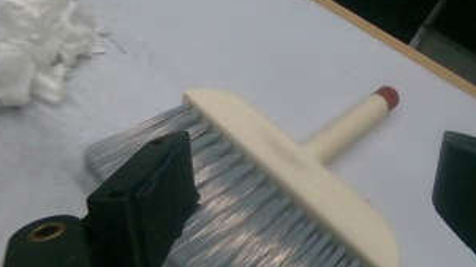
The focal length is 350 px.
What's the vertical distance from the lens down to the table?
It's 0.160 m up.
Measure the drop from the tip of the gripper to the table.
The tips are 0.086 m up.
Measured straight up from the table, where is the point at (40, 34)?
It's 0.000 m up.
